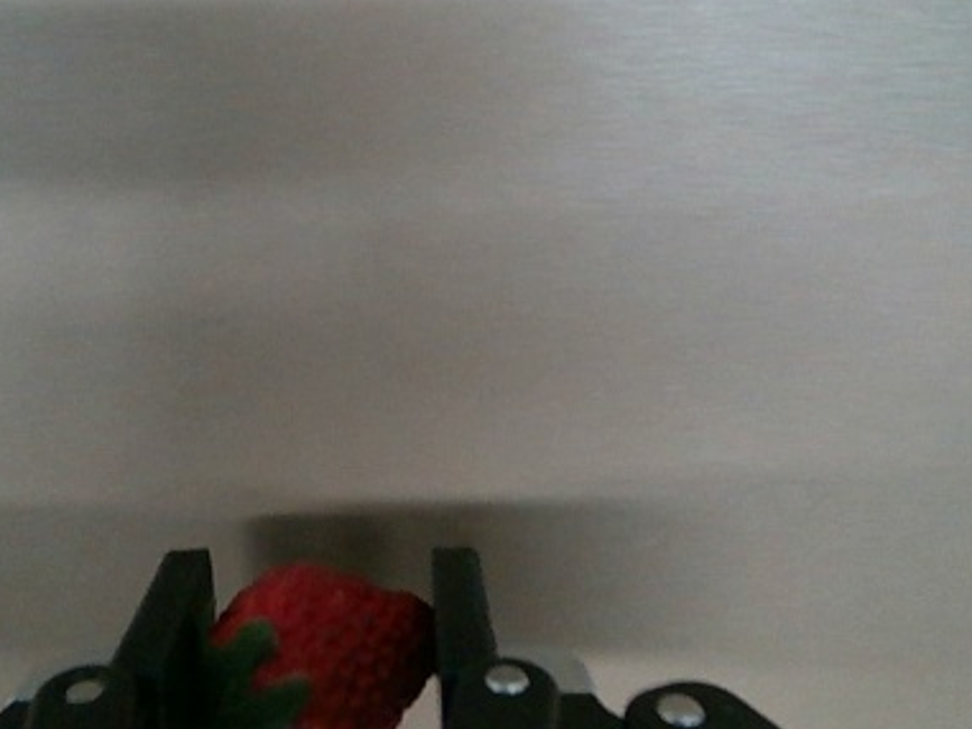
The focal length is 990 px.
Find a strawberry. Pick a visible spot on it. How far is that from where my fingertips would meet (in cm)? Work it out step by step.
Where the fingertips would meet: at (321, 602), depth ≈ 16.4 cm
Strawberry: at (320, 653), depth ≈ 14.2 cm
Forward = object depth - fingertip depth = 14.2 - 16.4 = -2.2 cm
Right of the fingertips ≈ 0.1 cm
Down from the fingertips ≈ -0.1 cm
Straight-line distance = sqrt(forward^2 + right^2 + down^2) = sqrt((-2.2)^2 + 0.1^2 + (-0.1)^2) = 2.2 cm
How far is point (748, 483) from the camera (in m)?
0.164
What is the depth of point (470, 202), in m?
0.158
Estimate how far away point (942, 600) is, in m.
0.166
